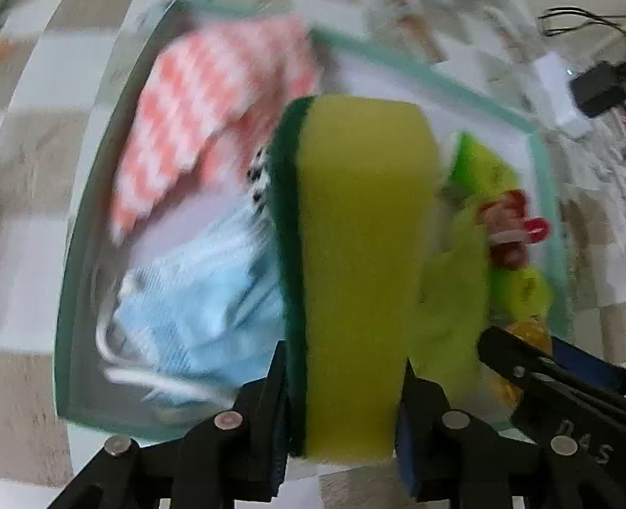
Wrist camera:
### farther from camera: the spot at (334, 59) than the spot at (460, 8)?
no

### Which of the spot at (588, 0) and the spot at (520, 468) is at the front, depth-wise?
spot at (520, 468)

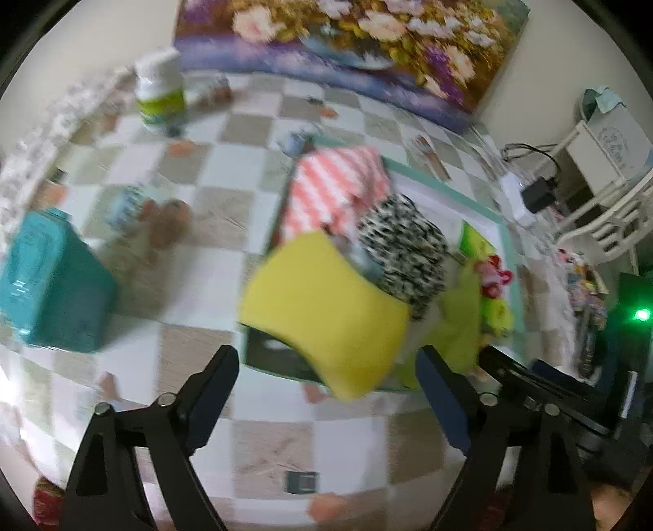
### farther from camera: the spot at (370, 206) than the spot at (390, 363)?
yes

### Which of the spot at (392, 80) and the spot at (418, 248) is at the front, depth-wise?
spot at (418, 248)

